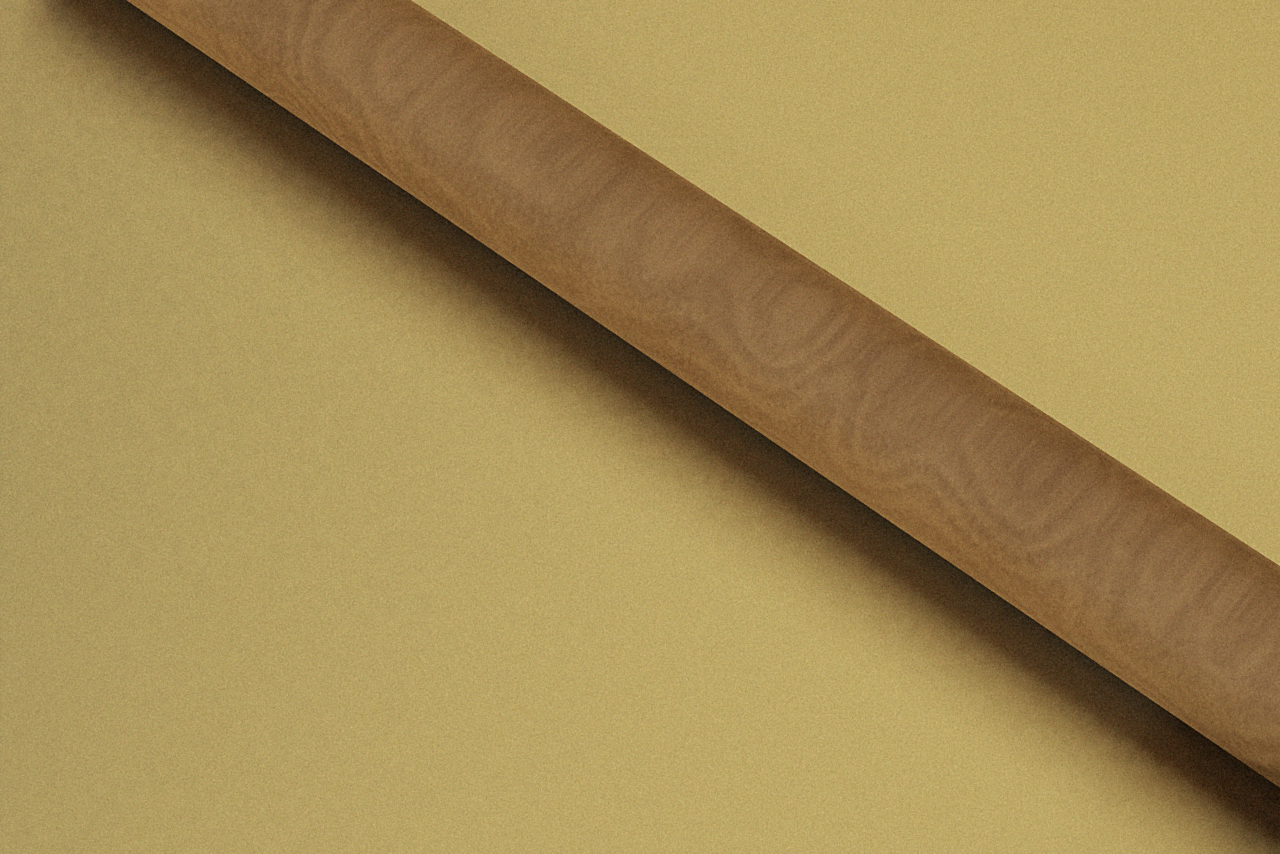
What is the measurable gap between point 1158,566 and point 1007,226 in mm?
79

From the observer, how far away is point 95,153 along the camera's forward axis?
1.392ft

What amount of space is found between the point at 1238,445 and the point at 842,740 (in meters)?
0.077

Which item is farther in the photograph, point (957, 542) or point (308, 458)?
point (308, 458)

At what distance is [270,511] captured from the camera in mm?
391

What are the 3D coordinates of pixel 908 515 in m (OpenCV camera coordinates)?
(0.038, 0.012, 0.374)

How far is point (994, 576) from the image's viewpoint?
369 mm

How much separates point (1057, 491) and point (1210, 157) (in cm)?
8.6

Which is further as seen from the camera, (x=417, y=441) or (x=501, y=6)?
(x=501, y=6)

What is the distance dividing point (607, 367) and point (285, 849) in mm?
89

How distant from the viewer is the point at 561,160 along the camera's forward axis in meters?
0.392

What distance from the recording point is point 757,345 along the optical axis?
378 mm

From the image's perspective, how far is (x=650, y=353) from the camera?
39.3 centimetres

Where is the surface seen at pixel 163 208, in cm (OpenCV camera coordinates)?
(-7.5, -3.4, 41.9)

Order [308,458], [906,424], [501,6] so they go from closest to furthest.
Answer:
[906,424], [308,458], [501,6]

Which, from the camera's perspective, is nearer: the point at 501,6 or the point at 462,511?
the point at 462,511

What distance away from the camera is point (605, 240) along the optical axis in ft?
1.271

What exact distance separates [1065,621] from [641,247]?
81 millimetres

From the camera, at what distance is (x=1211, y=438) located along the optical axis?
397 mm

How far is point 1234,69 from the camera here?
17.05 inches

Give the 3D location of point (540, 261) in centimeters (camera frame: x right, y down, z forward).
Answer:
(-1.5, -2.4, 39.5)

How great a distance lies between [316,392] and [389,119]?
0.042m

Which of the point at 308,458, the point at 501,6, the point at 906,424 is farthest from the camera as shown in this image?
the point at 501,6
